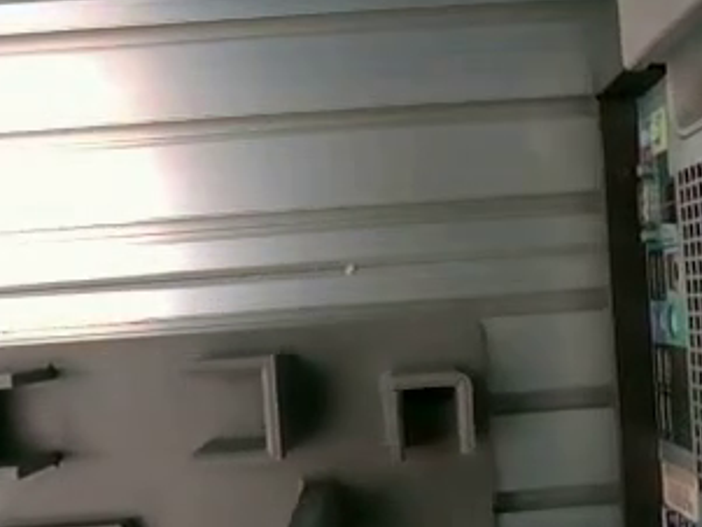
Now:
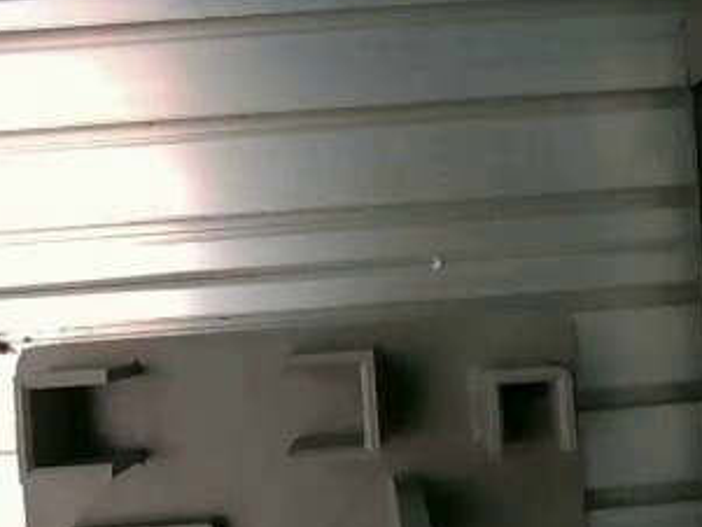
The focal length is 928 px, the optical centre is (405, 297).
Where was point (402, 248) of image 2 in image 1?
[315, 254]
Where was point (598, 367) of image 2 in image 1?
[507, 371]
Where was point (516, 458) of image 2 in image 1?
[422, 461]
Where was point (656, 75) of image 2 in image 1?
[571, 83]
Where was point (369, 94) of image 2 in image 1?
[283, 102]
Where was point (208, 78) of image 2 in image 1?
[125, 86]
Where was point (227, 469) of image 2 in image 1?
[141, 472]
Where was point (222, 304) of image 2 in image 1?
[143, 308]
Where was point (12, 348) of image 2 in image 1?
out of view
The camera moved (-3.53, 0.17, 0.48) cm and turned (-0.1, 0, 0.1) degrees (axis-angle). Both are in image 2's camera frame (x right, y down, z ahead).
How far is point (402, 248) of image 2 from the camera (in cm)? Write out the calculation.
Match in image 1: (315, 254)
Lens distortion: small
With the camera's turn undone = (315, 254) rotated by (0.1, 0, -0.1) degrees = (315, 253)
Shift in x = 315 − 402 = -87 px
Pixels from centre = 315 − 405 = -90 px
Depth = (focal length × move right − pixels from centre × move ahead) / shift = (928 × (-3.53) − (-90) × 0.48) / (-87) = (-3275.84 − (-43.2)) / (-87) = -3232.64 / (-87) = 37.2 cm
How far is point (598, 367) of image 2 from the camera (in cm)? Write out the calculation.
Match in image 1: (507, 371)
Lens distortion: small
With the camera's turn undone = (507, 371) rotated by (0.1, 0, -0.1) degrees = (507, 369)
Shift in x = 507 − 598 = -91 px
Pixels from centre = 507 − 405 = 102 px
Depth = (focal length × move right − pixels from centre × move ahead) / shift = (928 × (-3.53) − 102 × 0.48) / (-91) = (-3275.84 − 48.96) / (-91) = -3324.8 / (-91) = 36.5 cm
